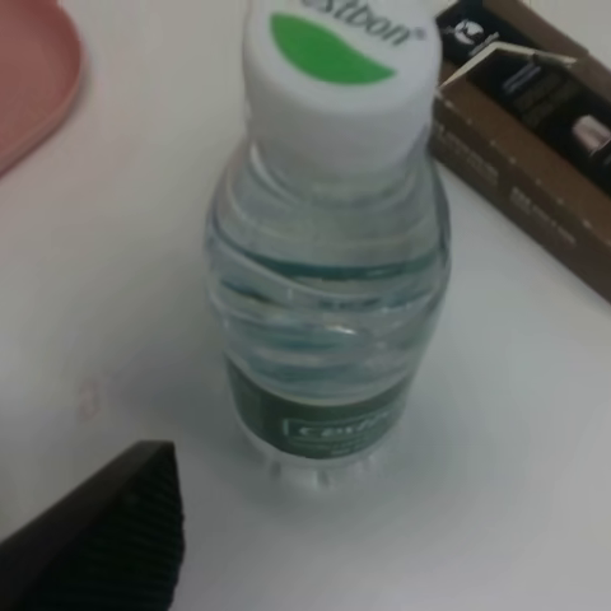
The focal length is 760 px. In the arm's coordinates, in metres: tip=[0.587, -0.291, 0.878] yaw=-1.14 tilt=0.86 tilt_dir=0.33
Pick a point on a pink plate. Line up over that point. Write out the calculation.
Pink plate: at (41, 47)
Going straight down, the gripper lands at: (363, 608)
Offset right in the picture ~ -0.142 m
Offset up in the picture ~ 0.221 m
Picture right, in the arm's axes = (cos(yaw), sin(yaw)) = (cos(-1.14), sin(-1.14)) = (0.418, -0.909)
Picture up, in the arm's axes = (-sin(yaw), cos(yaw)) = (0.909, 0.418)
Move = offset right * picture right + offset up * picture up = -0.142 * (0.418, -0.909) + 0.221 * (0.909, 0.418) = (0.142, 0.221) m
Target = tip + move = (0.587, -0.291) + (0.142, 0.221) = (0.729, -0.070) m
Length of the move = sqrt(0.142**2 + 0.221**2) = 0.263 m
Already lined up (within 0.02 m)? 0.263 >= 0.02, so no
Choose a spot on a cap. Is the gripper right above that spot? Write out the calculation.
Cap: at (340, 73)
Going straight down, the gripper lands at: (363, 608)
Offset right in the picture ~ -0.018 m
Offset up in the picture ~ 0.061 m
Picture right, in the arm's axes = (cos(yaw), sin(yaw)) = (cos(-1.14), sin(-1.14)) = (0.418, -0.909)
Picture up, in the arm's axes = (-sin(yaw), cos(yaw)) = (0.909, 0.418)
Move = offset right * picture right + offset up * picture up = -0.018 * (0.418, -0.909) + 0.061 * (0.909, 0.418) = (0.048, 0.042) m
Target = tip + move = (0.587, -0.291) + (0.048, 0.042) = (0.635, -0.249) m
Length of the move = sqrt(0.048**2 + 0.042**2) = 0.064 m
Lined up (within 0.02 m)? 0.064 >= 0.02, so no
